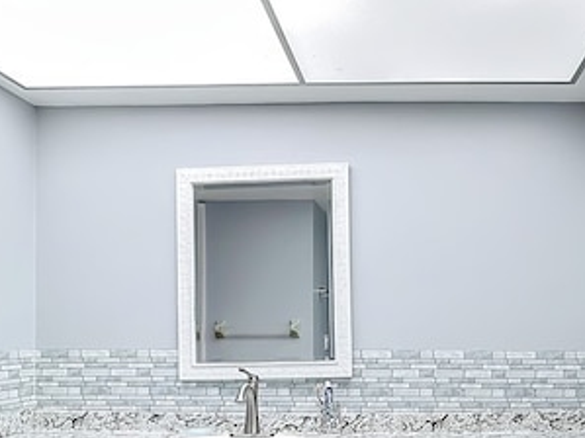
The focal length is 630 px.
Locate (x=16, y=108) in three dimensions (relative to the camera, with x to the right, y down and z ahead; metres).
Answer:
(-1.03, -0.40, 2.72)

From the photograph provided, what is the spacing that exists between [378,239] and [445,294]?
34 centimetres

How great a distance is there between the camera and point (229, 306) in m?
2.55

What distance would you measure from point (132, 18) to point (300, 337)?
1.22 m

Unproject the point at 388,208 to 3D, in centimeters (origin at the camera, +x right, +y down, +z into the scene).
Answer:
(39, -4, 250)

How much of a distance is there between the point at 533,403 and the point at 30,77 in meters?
2.21

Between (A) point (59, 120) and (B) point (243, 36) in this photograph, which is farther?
(A) point (59, 120)

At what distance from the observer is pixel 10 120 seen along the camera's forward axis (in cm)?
268

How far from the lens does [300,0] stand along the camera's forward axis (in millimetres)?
1858

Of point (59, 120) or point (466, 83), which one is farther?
point (59, 120)

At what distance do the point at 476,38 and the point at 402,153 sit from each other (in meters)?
0.63

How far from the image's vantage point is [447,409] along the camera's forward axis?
2323 millimetres

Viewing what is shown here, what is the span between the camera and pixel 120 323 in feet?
8.66

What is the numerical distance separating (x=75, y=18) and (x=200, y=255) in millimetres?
935

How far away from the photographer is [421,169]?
2.50 metres

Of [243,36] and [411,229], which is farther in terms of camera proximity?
[411,229]

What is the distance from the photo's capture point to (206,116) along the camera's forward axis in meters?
2.69

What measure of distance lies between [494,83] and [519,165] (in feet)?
1.18

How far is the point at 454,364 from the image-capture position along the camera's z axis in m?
2.36

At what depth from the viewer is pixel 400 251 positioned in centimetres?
247

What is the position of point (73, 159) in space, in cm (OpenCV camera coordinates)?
(-86, -22, 278)
